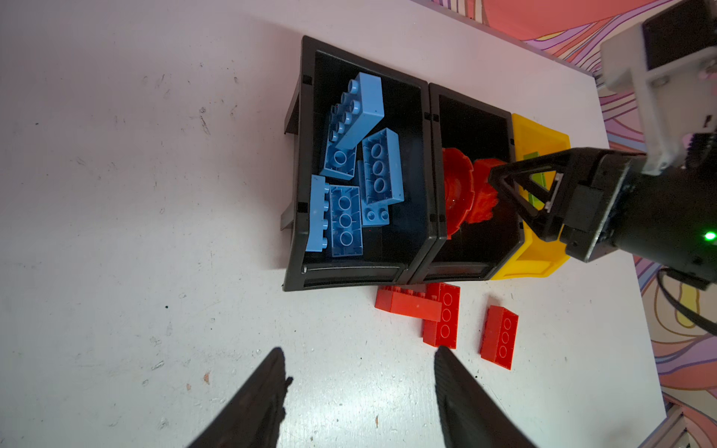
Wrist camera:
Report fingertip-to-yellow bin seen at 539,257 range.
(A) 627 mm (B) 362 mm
(B)
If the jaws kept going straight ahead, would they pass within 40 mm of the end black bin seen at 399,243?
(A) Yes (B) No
(B)
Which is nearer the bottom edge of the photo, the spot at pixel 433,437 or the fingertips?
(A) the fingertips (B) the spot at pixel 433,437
(B)
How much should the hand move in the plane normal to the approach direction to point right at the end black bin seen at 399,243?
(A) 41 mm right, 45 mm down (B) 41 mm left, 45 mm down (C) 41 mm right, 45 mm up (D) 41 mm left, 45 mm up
(A)
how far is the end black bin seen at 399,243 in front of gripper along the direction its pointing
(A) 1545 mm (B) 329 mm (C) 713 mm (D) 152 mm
(D)
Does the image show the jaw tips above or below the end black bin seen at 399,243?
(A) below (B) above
(A)
